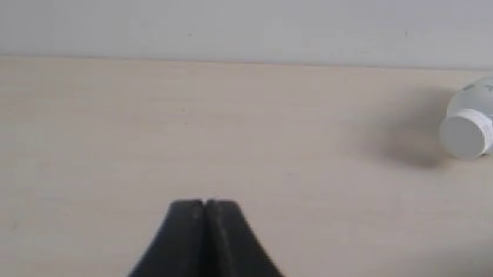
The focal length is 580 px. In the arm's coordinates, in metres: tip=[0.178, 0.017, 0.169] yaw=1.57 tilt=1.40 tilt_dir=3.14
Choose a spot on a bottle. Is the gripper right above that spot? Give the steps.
Bottle: pixel (488, 114)
Going straight down, the gripper lands: below the picture
Gap right in the picture ≈ 0.243 m
Gap up in the picture ≈ 0.330 m
Picture right, in the arm's axes = (cos(yaw), sin(yaw)) = (cos(1.57), sin(1.57)) = (0.001, 1.000)
Picture up, in the arm's axes = (-sin(yaw), cos(yaw)) = (-1.000, 0.001)
Move = gap right × picture right + gap up × picture up = 0.243 × (0.001, 1.000) + 0.330 × (-1.000, 0.001) = (-0.330, 0.243) m
Target = tip + move = (0.178, 0.017) + (-0.330, 0.243) = (-0.152, 0.260) m
Distance to move = √((-0.330)² + 0.243²) = 0.410 m
Lined up (within 0.02 m)? 0.410 ≥ 0.02, so no
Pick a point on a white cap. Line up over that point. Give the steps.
White cap: pixel (468, 134)
Going straight down, the gripper lands: below the picture
Gap right in the picture ≈ 0.223 m
Gap up in the picture ≈ 0.315 m
Picture right, in the arm's axes = (cos(yaw), sin(yaw)) = (cos(1.57), sin(1.57)) = (0.001, 1.000)
Picture up, in the arm's axes = (-sin(yaw), cos(yaw)) = (-1.000, 0.001)
Move = gap right × picture right + gap up × picture up = 0.223 × (0.001, 1.000) + 0.315 × (-1.000, 0.001) = (-0.315, 0.223) m
Target = tip + move = (0.178, 0.017) + (-0.315, 0.223) = (-0.137, 0.240) m
Distance to move = √((-0.315)² + 0.223²) = 0.386 m
Lined up before the move (within 0.02 m)? 0.386 ≥ 0.02, so no
